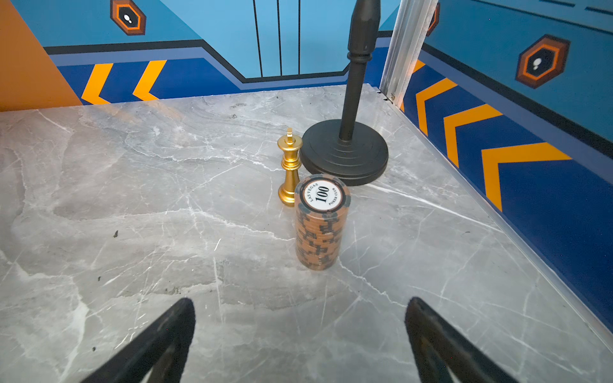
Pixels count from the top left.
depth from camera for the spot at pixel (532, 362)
~15.1 cm

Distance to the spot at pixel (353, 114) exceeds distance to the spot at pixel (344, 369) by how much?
~10.9 cm

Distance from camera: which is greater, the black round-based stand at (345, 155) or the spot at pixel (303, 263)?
the black round-based stand at (345, 155)

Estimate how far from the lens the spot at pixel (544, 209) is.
~23.9 cm

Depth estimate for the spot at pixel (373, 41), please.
~20.5 cm

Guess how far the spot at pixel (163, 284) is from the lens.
~18.0 cm

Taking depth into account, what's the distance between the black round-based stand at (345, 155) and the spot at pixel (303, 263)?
~13.3 cm

